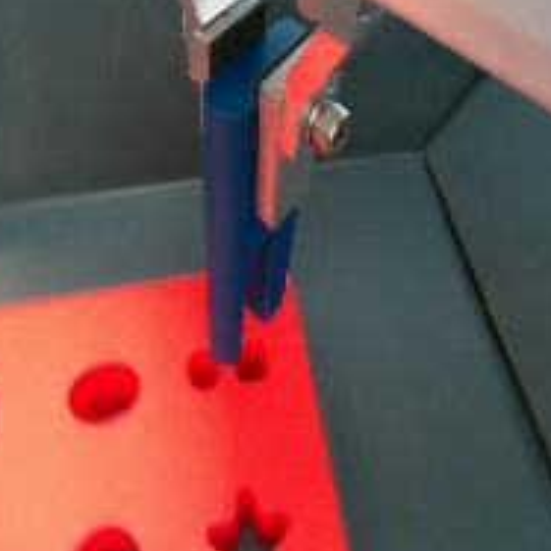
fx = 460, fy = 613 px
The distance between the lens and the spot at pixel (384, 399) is 30 centimeters.
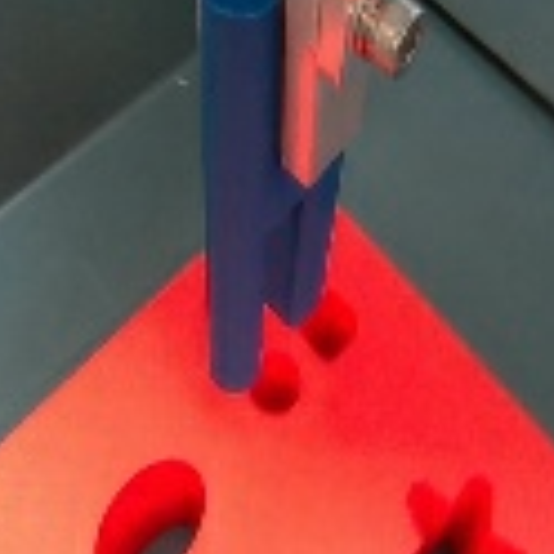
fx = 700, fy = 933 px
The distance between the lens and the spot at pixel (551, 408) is 29 centimeters.
